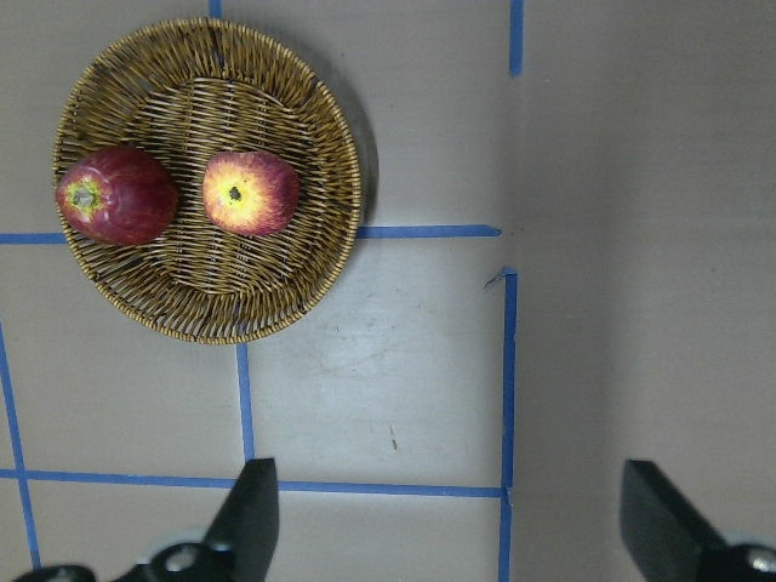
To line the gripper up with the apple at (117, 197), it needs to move 8.7 in left.
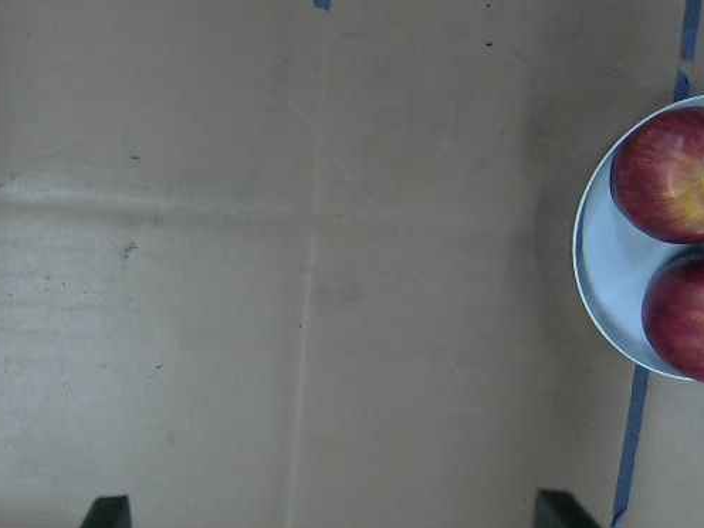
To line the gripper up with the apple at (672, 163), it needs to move 7.9 in right.
